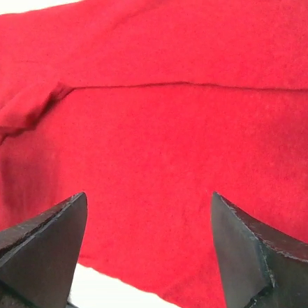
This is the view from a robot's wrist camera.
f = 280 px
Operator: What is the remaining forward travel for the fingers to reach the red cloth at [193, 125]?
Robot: 14.4 centimeters
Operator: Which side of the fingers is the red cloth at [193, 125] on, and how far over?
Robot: 4.4 centimeters to the right
